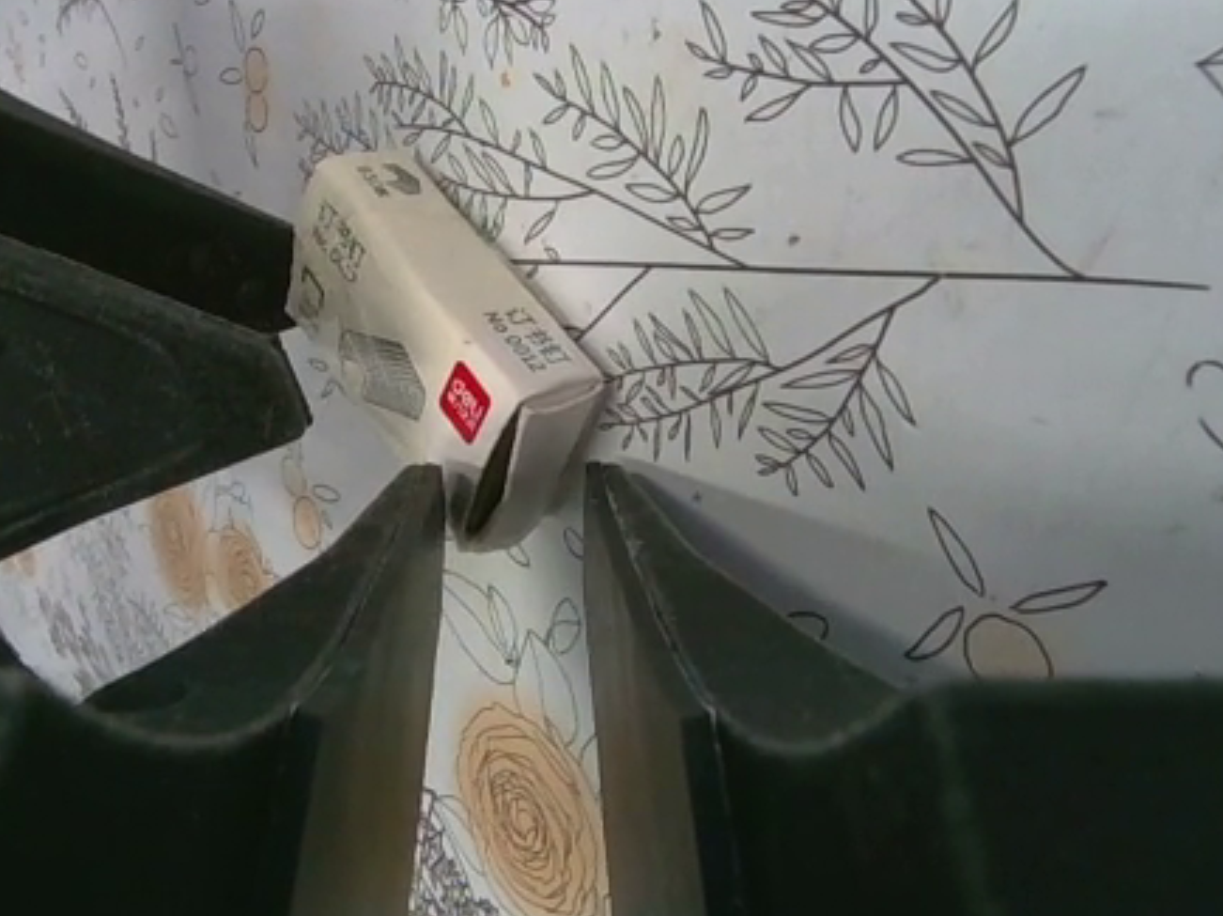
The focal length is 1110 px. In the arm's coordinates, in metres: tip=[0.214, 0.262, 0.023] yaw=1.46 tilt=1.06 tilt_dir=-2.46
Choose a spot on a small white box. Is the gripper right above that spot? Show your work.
Small white box: pixel (469, 373)
Going straight down, the gripper lands at: (512, 493)
Offset right in the picture ≈ -0.003 m
Offset up in the picture ≈ 0.017 m
Picture right, in the arm's axes = (cos(yaw), sin(yaw)) = (cos(1.46), sin(1.46)) = (0.111, 0.994)
Picture up, in the arm's axes = (-sin(yaw), cos(yaw)) = (-0.994, 0.111)
Move = offset right · picture right + offset up · picture up = -0.003 · (0.111, 0.994) + 0.017 · (-0.994, 0.111) = (-0.017, -0.001) m
New position = tip + move = (0.214, 0.262) + (-0.017, -0.001) = (0.197, 0.261) m
Distance to move = √((-0.017)² + (-0.001)²) = 0.017 m
Lined up (within 0.02 m)? 0.017 < 0.02, so yes
